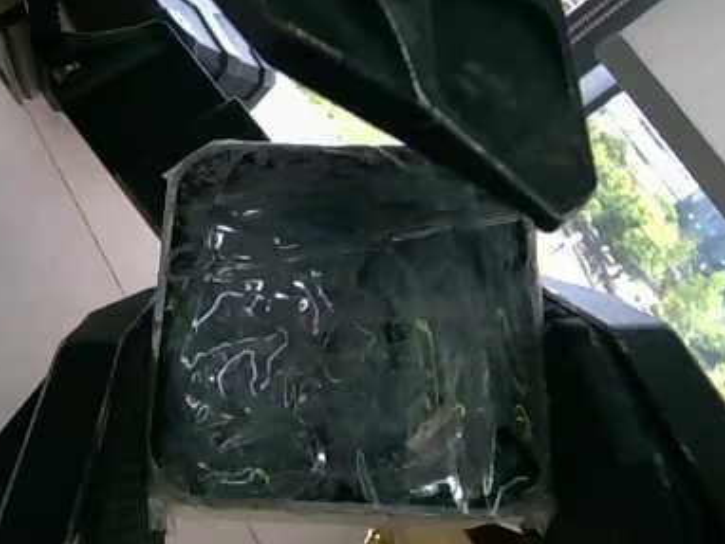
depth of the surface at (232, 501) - 7.8 centimeters
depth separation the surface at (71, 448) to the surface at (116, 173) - 7.1 centimeters
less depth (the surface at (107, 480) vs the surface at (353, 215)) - the surface at (107, 480)
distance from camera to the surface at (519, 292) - 8.6 centimeters
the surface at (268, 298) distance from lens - 8.6 centimeters
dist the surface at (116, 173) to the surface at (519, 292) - 8.2 centimeters
